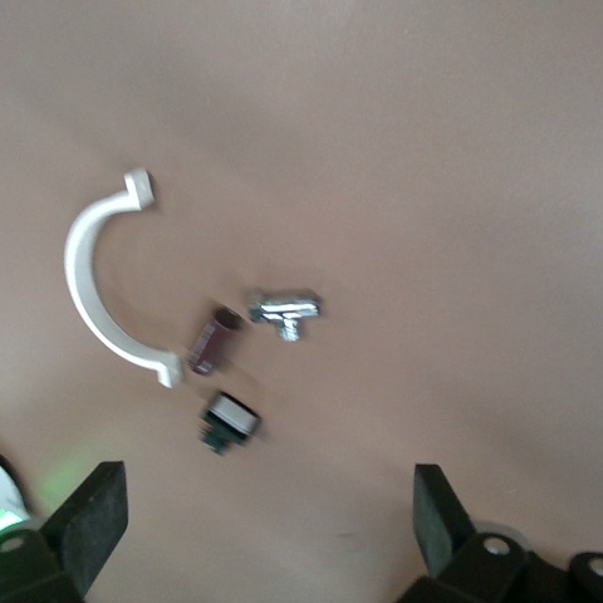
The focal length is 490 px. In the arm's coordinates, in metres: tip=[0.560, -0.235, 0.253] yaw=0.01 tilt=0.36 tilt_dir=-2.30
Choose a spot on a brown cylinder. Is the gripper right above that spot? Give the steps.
Brown cylinder: pixel (212, 342)
Where the gripper would land: (365, 275)
Gap right in the picture ≈ -0.132 m
Gap up in the picture ≈ -0.064 m
Picture right, in the arm's axes = (cos(yaw), sin(yaw)) = (cos(0.01), sin(0.01)) = (1.000, 0.010)
Picture up, in the arm's axes = (-sin(yaw), cos(yaw)) = (-0.010, 1.000)
Move = gap right · picture right + gap up · picture up = -0.132 · (1.000, 0.010) + (-0.064) · (-0.010, 1.000) = (-0.131, -0.065) m
Target = tip + move = (0.560, -0.235) + (-0.131, -0.065) = (0.429, -0.300) m
Distance to move = √((-0.131)² + (-0.065)²) = 0.146 m
Lined up (within 0.02 m)? 0.146 ≥ 0.02, so no
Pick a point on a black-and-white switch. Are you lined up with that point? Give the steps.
Black-and-white switch: pixel (229, 421)
Where the gripper would land: (365, 275)
Gap right in the picture ≈ -0.121 m
Gap up in the picture ≈ -0.144 m
Picture right, in the arm's axes = (cos(yaw), sin(yaw)) = (cos(0.01), sin(0.01)) = (1.000, 0.010)
Picture up, in the arm's axes = (-sin(yaw), cos(yaw)) = (-0.010, 1.000)
Move = gap right · picture right + gap up · picture up = -0.121 · (1.000, 0.010) + (-0.144) · (-0.010, 1.000) = (-0.120, -0.145) m
Target = tip + move = (0.560, -0.235) + (-0.120, -0.145) = (0.440, -0.380) m
Distance to move = √((-0.120)² + (-0.145)²) = 0.188 m
Lined up (within 0.02 m)? 0.188 ≥ 0.02, so no
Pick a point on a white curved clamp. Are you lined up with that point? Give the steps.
White curved clamp: pixel (82, 279)
Where the gripper would land: (365, 275)
Gap right in the picture ≈ -0.266 m
Gap up in the picture ≈ -0.016 m
Picture right, in the arm's axes = (cos(yaw), sin(yaw)) = (cos(0.01), sin(0.01)) = (1.000, 0.010)
Picture up, in the arm's axes = (-sin(yaw), cos(yaw)) = (-0.010, 1.000)
Move = gap right · picture right + gap up · picture up = -0.266 · (1.000, 0.010) + (-0.016) · (-0.010, 1.000) = (-0.266, -0.019) m
Target = tip + move = (0.560, -0.235) + (-0.266, -0.019) = (0.294, -0.254) m
Distance to move = √((-0.266)² + (-0.019)²) = 0.267 m
Lined up (within 0.02 m)? 0.267 ≥ 0.02, so no
